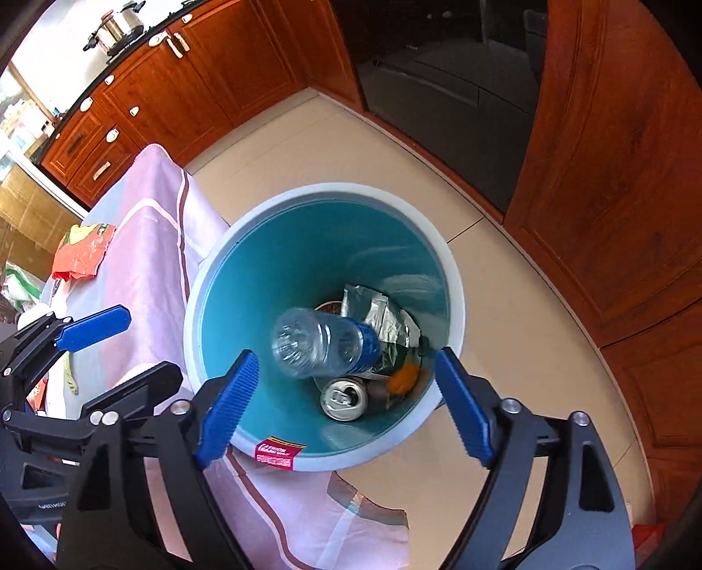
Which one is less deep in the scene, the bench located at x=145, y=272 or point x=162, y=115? The bench located at x=145, y=272 is the nearer one.
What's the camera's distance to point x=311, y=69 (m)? About 0.868 meters.
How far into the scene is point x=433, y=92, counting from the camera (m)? Around 0.445 meters.
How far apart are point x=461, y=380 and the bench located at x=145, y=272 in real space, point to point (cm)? Estimated: 24.8 centimeters.
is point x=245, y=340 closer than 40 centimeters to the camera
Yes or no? yes
